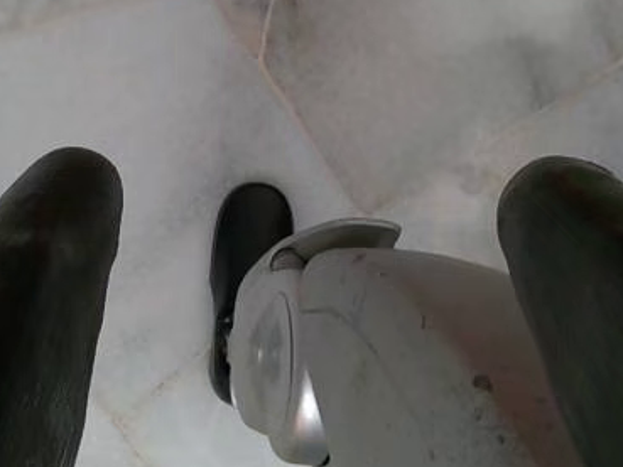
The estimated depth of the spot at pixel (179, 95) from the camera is 60.2cm.
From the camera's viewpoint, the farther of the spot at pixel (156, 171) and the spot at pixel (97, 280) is the spot at pixel (156, 171).
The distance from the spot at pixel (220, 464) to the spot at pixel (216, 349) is 10.9cm.
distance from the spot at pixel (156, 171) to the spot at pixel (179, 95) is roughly 7.1cm
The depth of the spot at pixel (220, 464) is 64.6cm.
